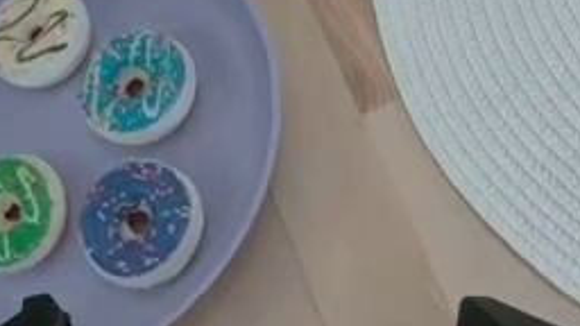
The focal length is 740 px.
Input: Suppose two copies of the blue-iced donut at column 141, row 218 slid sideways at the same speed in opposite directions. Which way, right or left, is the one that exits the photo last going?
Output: right
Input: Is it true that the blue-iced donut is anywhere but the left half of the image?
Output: no
